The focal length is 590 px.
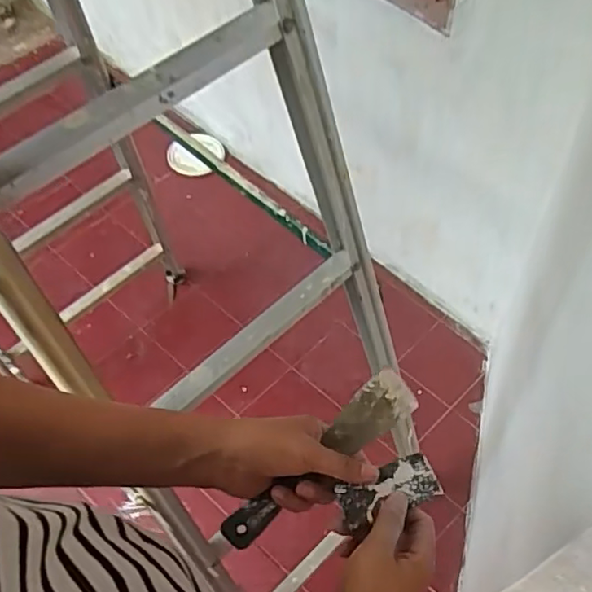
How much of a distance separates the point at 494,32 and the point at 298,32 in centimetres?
71.9

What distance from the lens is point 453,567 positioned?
4.209 ft

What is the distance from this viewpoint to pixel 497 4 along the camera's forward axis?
117.2 centimetres

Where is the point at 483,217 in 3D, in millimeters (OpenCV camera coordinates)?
(485, -184, 1535)

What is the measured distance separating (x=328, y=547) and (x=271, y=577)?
10.85 inches

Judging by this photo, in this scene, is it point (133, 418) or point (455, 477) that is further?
point (455, 477)

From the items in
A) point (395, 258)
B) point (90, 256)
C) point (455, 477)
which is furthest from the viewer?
point (90, 256)

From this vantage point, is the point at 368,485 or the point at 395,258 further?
the point at 395,258

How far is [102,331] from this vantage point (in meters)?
1.81

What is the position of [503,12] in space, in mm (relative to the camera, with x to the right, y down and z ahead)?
(390, -495, 1179)

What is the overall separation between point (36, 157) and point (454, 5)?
89.2 cm

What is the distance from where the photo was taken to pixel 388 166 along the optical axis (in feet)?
5.50

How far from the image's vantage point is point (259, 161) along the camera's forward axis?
85.73 inches

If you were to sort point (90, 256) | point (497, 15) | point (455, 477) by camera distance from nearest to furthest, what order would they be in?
point (497, 15), point (455, 477), point (90, 256)

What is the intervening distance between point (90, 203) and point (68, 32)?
372mm

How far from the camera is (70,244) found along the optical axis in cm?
207.0

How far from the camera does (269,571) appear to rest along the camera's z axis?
134.7cm

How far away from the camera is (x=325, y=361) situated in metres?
1.67

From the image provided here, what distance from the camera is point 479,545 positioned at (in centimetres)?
128.6

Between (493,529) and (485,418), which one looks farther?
(485,418)

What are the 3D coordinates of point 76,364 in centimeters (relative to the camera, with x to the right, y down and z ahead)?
(-20.6, 7.4, 60.2)

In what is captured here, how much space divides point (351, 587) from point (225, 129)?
1904 millimetres

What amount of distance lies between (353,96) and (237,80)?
461 millimetres
